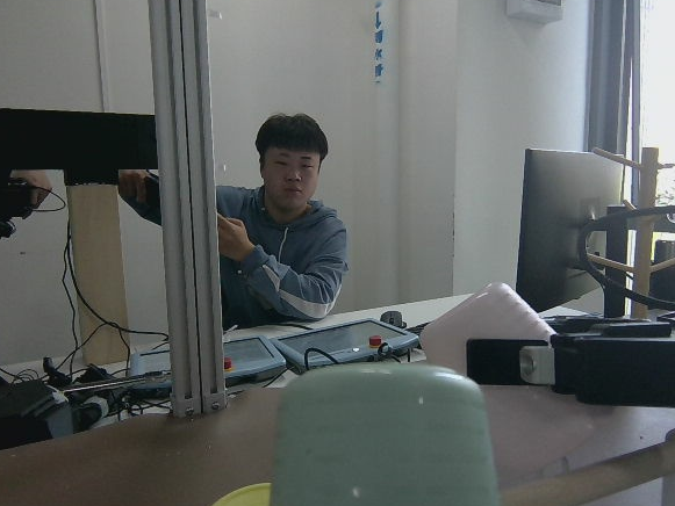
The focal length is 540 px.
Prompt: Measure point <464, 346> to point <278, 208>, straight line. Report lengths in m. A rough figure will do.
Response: Roughly 1.32m.

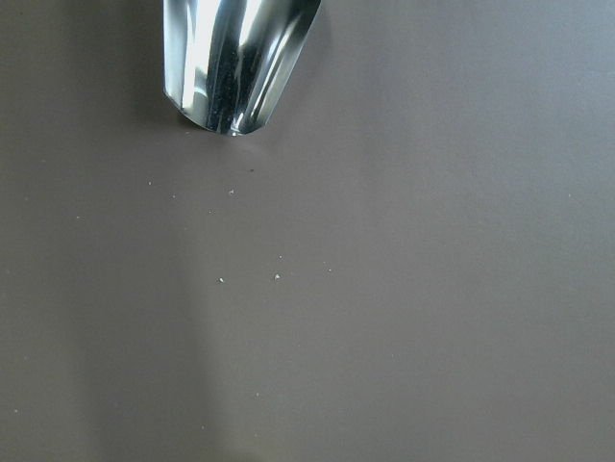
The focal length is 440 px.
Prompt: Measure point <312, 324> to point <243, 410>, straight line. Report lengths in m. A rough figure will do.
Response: Roughly 0.08m.

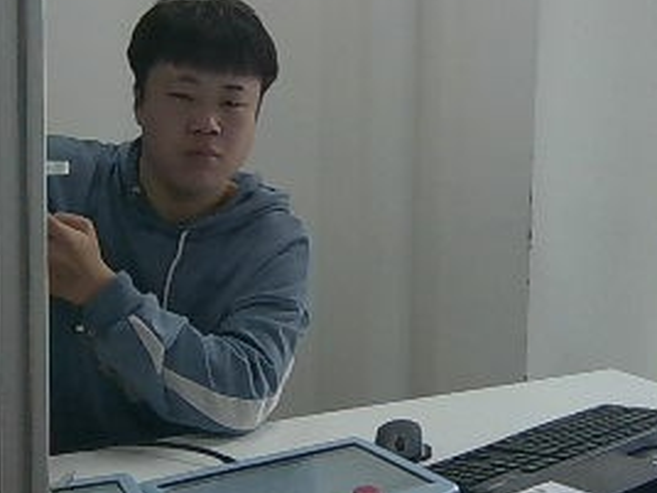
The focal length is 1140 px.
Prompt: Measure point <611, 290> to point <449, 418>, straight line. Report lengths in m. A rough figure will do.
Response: Roughly 1.29m.

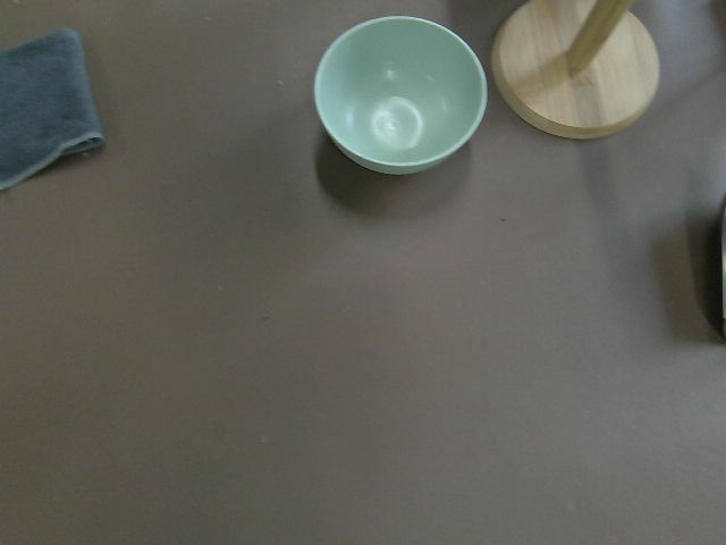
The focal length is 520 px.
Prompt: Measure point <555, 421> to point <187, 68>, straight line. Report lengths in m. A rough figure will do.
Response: Roughly 0.44m.

